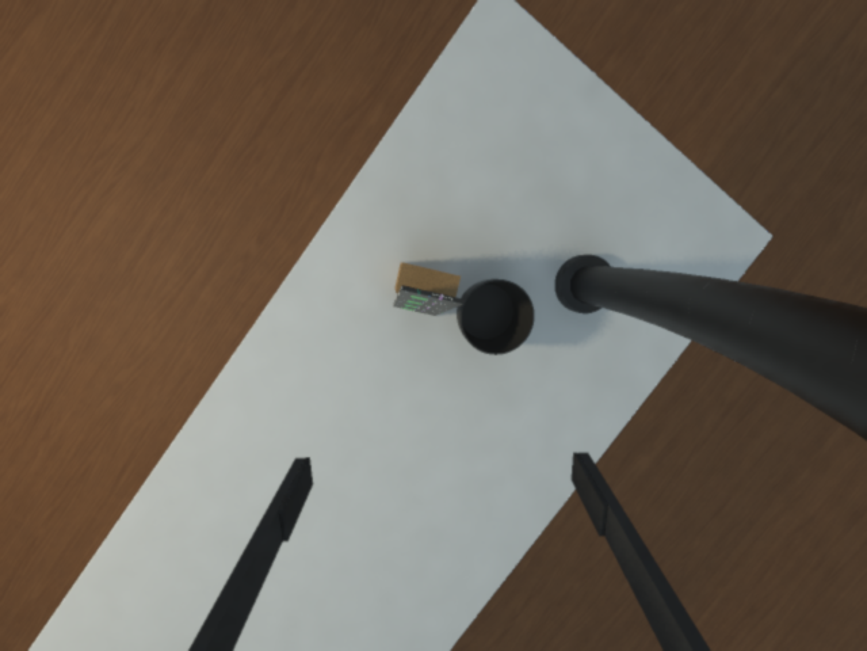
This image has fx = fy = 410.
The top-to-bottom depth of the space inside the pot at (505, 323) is 68mm.
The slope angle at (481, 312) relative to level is 0°.
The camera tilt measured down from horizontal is 80°.
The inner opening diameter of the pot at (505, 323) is 100mm.
